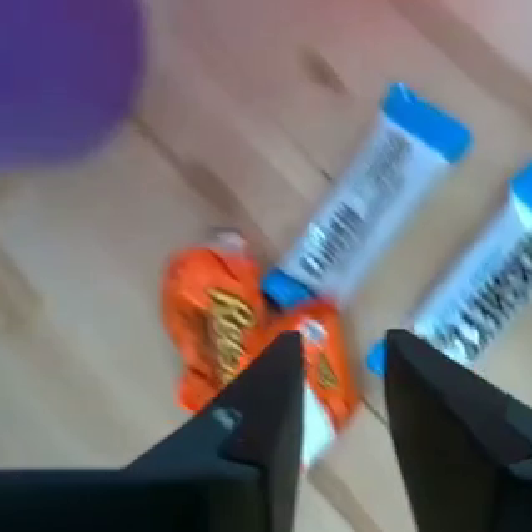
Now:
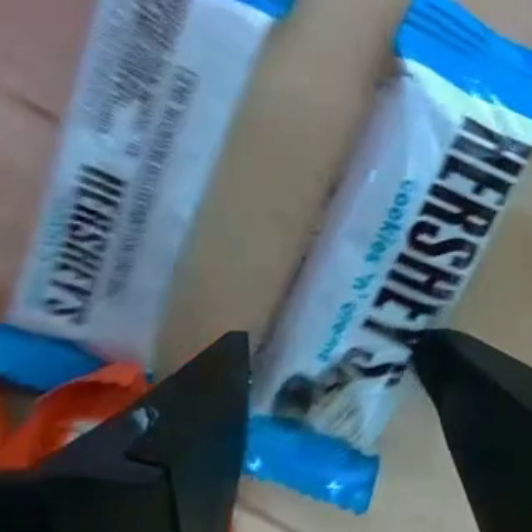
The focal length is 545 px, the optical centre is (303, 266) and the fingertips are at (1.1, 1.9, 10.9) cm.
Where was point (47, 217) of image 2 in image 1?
[316, 225]
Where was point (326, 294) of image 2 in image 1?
[447, 294]
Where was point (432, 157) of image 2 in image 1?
[515, 243]
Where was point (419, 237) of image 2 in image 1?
[500, 280]
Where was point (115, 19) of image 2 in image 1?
[376, 145]
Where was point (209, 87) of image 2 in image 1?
[410, 185]
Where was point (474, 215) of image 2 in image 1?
[531, 278]
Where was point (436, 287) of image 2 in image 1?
[504, 309]
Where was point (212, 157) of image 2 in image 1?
[404, 217]
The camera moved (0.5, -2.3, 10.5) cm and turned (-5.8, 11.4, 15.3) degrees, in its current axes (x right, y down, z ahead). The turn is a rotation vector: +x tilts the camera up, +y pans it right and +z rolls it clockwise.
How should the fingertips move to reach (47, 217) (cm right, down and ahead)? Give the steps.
Same point in image 1: (316, 225)
Lens distortion: small
With the camera's turn undone = (316, 225) rotated by (5.8, -11.4, -15.3) degrees = (188, 181)
Shift in x = 188 - 47 = 141 px
Pixels from centre = 188 - 303 = -115 px
Depth = (focal length * move right - pixels from centre * move ahead) / shift = (545 * 0.5 - (-115) * 10.5) / 141 = (272.5 - (-1207.5)) / 141 = 1480 / 141 = 10.5 cm
Right of the camera = (x - centre x) * depth / focal length = (47 - 303) * 10.5 / 545 = -4.9 cm
Down from the camera = (y - centre y) * depth / focal length = (217 - 266) * 10.5 / 545 = -0.9 cm
Offset = (right, down, depth) - fingertips = (-4.9, -0.9, 10.5) - (1.1, 1.9, 10.9) = (-6.0, -2.8, -0.4) cm
Would the fingertips close on that exact spot? no
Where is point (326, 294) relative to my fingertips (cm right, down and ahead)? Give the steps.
Same point in image 1: (447, 294)
Lens distortion: small
With the camera's turn undone = (447, 294) rotated by (5.8, -11.4, -15.3) degrees = (332, 216)
Shift in y = 216 - 294 = -78 px
Pixels from centre = 216 - 266 = -50 px
Depth = (focal length * move down - pixels from centre * move ahead) / shift = (545 * (-2.3) - (-50) * 10.5) / (-78) = (-1253.5 - (-525)) / (-78) = -728.5 / (-78) = 9.3 cm
Right of the camera = (x - centre x) * depth / focal length = (326 - 303) * 9.3 / 545 = 0.4 cm
Down from the camera = (y - centre y) * depth / focal length = (294 - 266) * 9.3 / 545 = 0.5 cm
Offset = (right, down, depth) - fingertips = (0.4, 0.5, 9.3) - (1.1, 1.9, 10.9) = (-0.7, -1.4, -1.6) cm
Would the fingertips close on that exact spot? no
